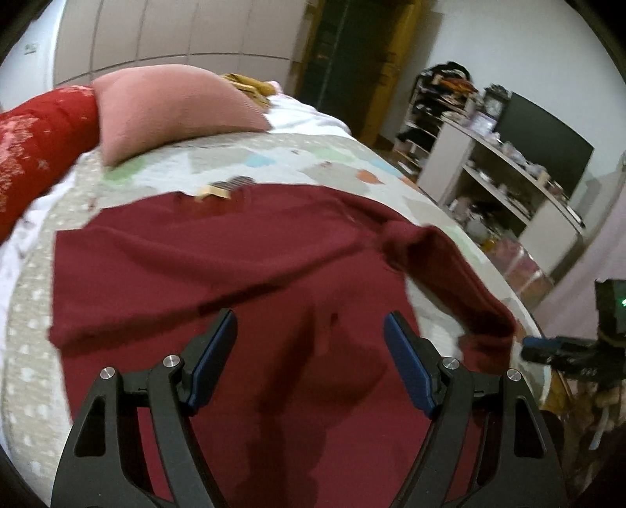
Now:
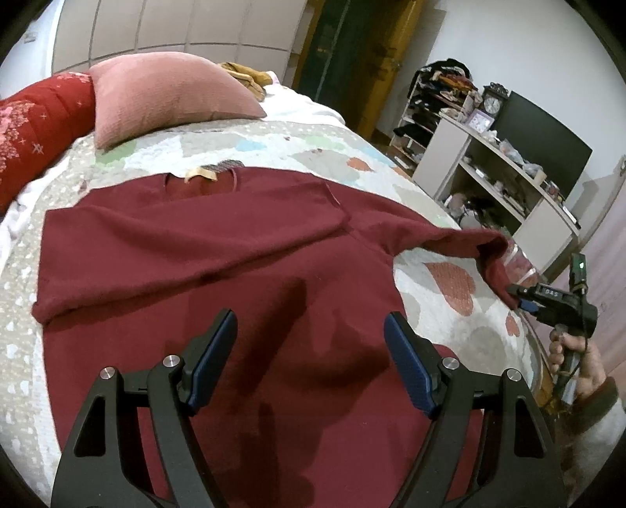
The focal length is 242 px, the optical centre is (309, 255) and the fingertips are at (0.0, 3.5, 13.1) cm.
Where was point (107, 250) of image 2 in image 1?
[121, 274]
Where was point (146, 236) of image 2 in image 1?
[162, 260]
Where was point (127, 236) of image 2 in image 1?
[141, 259]
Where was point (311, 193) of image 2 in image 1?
[324, 210]
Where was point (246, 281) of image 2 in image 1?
[263, 304]
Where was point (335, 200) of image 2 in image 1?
[348, 216]
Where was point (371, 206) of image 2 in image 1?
[385, 222]
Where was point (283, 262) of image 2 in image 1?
[299, 283]
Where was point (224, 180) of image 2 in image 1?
[237, 199]
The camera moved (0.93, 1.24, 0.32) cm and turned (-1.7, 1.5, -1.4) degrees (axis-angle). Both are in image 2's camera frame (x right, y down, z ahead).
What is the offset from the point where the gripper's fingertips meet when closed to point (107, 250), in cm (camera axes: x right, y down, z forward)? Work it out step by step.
In image 1: (121, 274)
Lens distortion: too large to triangulate
Depth ≈ 17.4 cm
Right of the camera ≈ -19.6 cm
Down from the camera ≈ -0.5 cm
From the fingertips = (right, down, depth) − fingertips = (-19.6, -0.5, 17.4) − (0.0, 3.5, 13.1) = (-19.6, -4.0, 4.3) cm
Between the fingers? no
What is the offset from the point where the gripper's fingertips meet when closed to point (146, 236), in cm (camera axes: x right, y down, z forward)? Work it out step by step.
In image 1: (162, 260)
Lens distortion: too large to triangulate
Depth ≈ 18.8 cm
Right of the camera ≈ -15.3 cm
Down from the camera ≈ -1.8 cm
From the fingertips = (right, down, depth) − fingertips = (-15.3, -1.8, 18.8) − (0.0, 3.5, 13.1) = (-15.3, -5.3, 5.7) cm
Between the fingers? no
